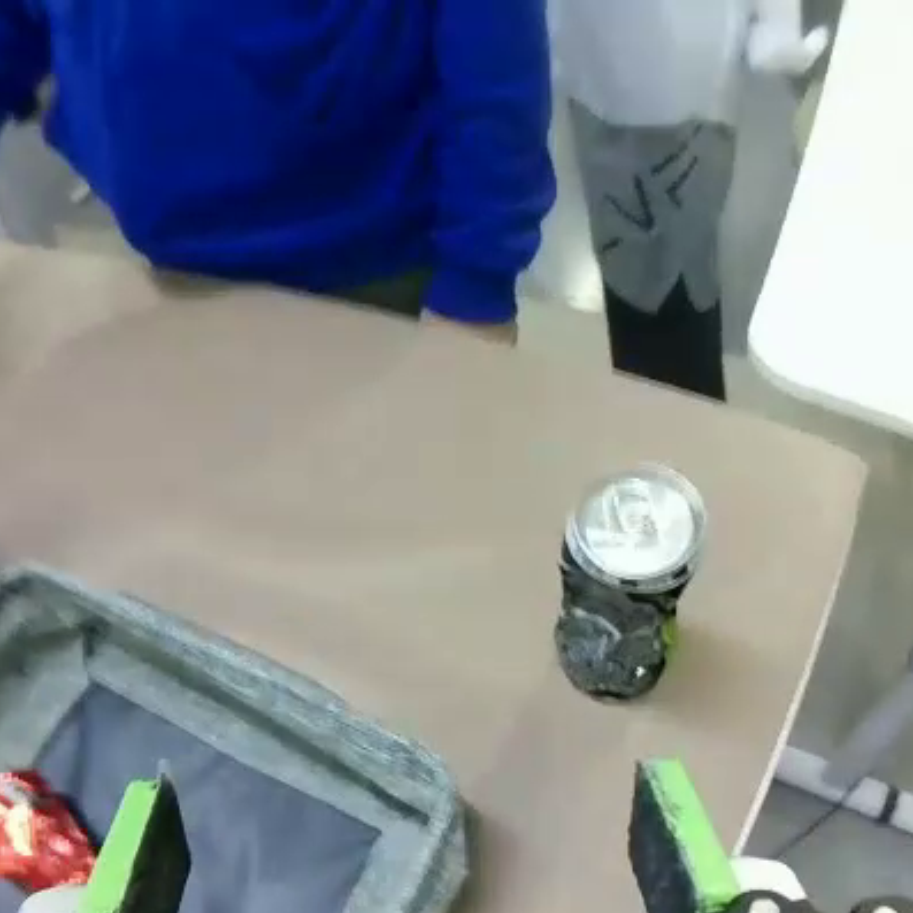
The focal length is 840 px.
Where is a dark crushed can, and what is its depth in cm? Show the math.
Pixel: (628, 587)
Edges: (559, 563), (679, 597)
Apparent size = √((679 - 559)² + (597 - 563)²) = 125 px
Real size ≈ 5.0 cm
Distance from the camera = focal length × real size / apparent size = 840 × 5.0 / 125 = 33.6 cm
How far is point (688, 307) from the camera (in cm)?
112.5
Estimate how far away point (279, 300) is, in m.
0.66
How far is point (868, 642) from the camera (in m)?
1.34
